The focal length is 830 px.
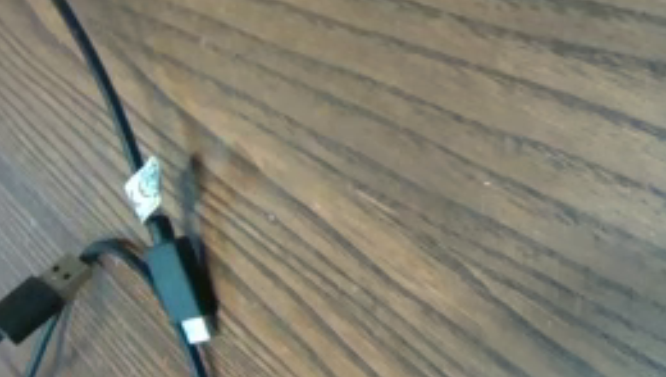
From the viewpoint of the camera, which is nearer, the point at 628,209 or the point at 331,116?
the point at 628,209

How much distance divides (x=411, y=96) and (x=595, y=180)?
0.043 m

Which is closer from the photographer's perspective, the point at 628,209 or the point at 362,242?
the point at 628,209

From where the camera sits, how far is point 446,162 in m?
0.151

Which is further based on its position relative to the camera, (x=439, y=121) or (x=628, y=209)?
(x=439, y=121)

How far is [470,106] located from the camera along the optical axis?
14.4cm

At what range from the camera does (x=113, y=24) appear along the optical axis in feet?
0.803

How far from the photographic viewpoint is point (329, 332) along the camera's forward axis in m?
0.186

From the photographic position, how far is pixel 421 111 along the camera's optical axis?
0.154 meters

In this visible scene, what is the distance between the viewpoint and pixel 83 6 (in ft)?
0.845

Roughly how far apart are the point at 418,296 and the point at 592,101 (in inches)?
2.20

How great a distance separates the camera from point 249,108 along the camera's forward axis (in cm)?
19.8

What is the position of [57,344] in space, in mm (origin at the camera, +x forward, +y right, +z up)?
(314, -95, -55)

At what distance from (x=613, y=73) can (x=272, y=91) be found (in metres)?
0.088

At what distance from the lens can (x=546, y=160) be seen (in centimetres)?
13.3

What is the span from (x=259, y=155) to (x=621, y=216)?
3.79 inches

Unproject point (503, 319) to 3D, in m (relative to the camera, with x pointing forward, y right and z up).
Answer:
(0.145, 0.031, -0.023)

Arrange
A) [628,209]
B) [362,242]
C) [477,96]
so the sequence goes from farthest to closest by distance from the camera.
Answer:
1. [362,242]
2. [477,96]
3. [628,209]

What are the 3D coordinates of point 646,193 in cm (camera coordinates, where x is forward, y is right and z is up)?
(11.9, 4.7, -0.1)

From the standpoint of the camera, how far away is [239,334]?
21.6 centimetres

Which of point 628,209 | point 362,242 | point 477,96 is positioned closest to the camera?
point 628,209

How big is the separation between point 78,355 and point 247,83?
14.7cm

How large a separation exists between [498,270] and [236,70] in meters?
0.086
